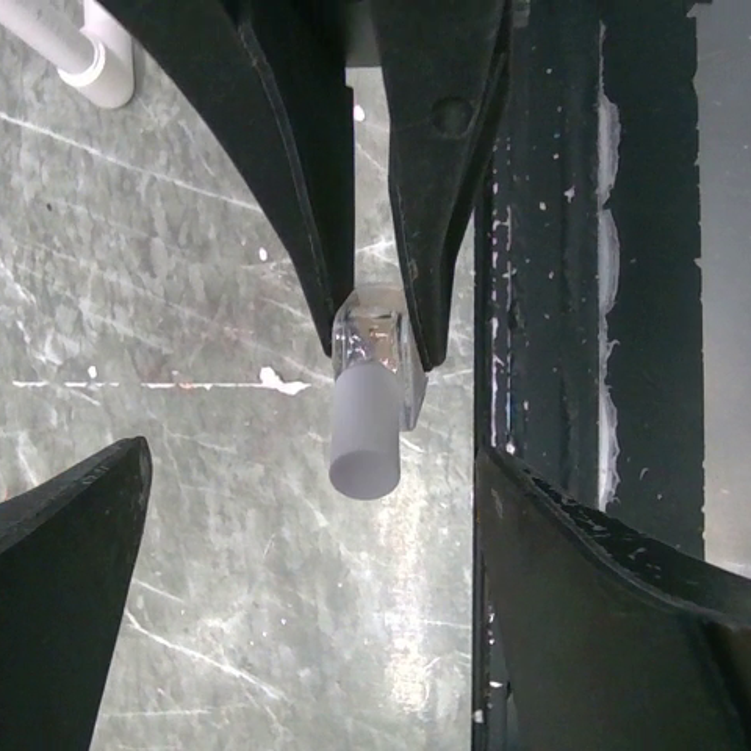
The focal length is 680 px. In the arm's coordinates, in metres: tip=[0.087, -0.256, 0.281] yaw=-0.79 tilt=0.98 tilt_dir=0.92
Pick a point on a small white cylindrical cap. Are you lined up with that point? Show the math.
Small white cylindrical cap: at (368, 395)
Spot straight below the gripper: (420, 442)
Gap right in the image ~ 0.011 m (as if seen from straight overhead; perspective puts the point's pixel left of the landing spot)
Gap up in the image ~ 0.014 m
Image right, in the arm's axes = (cos(yaw), sin(yaw)) = (cos(-0.79), sin(-0.79)) = (0.704, -0.710)
Image up, in the arm's axes = (-sin(yaw), cos(yaw)) = (0.710, 0.704)
Move = gap right * image right + gap up * image up = 0.011 * (0.704, -0.710) + 0.014 * (0.710, 0.704) = (0.018, 0.002) m
Goal = tip + move = (0.087, -0.256) + (0.018, 0.002) = (0.105, -0.254) m
Length of the move = sqrt(0.018**2 + 0.002**2) = 0.018 m
Lined up (within 0.02 m)? 0.018 < 0.02, so yes
